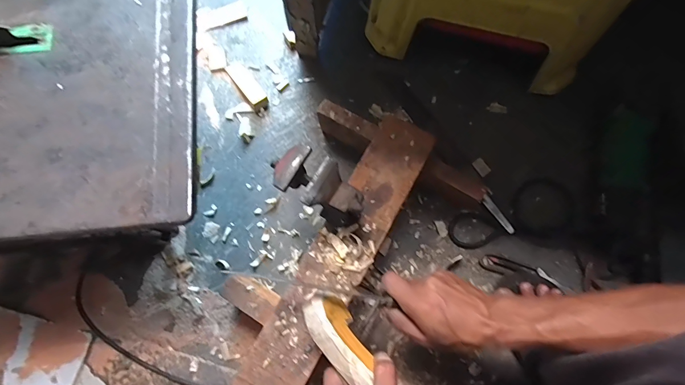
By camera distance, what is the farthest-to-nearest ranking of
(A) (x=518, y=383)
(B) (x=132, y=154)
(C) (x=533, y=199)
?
(C) (x=533, y=199)
(A) (x=518, y=383)
(B) (x=132, y=154)

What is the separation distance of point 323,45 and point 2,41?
0.435 meters

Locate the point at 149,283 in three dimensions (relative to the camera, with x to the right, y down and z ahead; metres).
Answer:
(-0.304, 0.144, 0.565)

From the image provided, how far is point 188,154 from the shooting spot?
36.3 cm

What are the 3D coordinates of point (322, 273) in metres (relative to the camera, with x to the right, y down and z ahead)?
(-0.026, 0.104, 0.464)

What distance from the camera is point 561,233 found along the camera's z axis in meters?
0.567

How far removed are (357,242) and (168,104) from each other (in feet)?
0.896

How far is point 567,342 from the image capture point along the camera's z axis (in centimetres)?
34.6

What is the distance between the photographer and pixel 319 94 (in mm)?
641

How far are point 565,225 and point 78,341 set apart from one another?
0.769 m

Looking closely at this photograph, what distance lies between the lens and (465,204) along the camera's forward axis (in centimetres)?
58.8

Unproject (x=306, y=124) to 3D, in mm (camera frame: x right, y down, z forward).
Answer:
(-62, -119, 627)

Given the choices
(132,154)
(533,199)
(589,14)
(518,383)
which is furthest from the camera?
(533,199)

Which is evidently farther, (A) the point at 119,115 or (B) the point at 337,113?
(B) the point at 337,113

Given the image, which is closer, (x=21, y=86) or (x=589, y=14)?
(x=21, y=86)

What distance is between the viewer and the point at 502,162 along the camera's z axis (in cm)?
59.8

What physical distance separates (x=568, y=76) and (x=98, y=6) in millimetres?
654

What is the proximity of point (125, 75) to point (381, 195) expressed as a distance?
1.079 ft

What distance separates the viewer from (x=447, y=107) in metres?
0.629

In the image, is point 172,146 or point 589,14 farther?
point 589,14

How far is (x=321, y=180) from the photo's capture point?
41.1cm

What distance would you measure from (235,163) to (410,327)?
0.386 m

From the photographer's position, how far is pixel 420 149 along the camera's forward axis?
0.494 m
